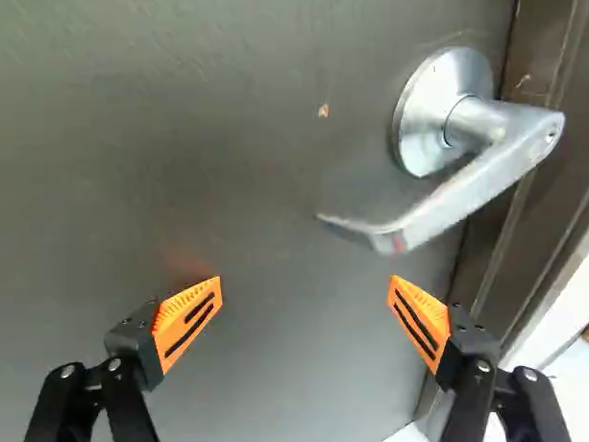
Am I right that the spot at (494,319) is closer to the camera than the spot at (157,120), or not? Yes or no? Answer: No.
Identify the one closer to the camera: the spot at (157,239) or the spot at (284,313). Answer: Looks like the spot at (157,239).
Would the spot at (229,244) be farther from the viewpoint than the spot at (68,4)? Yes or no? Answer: Yes.
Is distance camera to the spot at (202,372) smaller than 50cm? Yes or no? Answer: Yes.
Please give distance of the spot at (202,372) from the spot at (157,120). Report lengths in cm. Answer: roughly 21.0cm
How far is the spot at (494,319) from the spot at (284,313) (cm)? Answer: ~27.8cm
